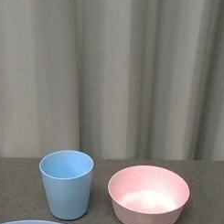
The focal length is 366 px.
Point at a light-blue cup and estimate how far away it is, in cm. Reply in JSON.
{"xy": [67, 185], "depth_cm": 49.5}
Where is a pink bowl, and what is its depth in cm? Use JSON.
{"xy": [149, 198], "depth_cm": 58.2}
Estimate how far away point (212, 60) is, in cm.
64.4
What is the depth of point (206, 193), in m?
0.607
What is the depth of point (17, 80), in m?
0.624
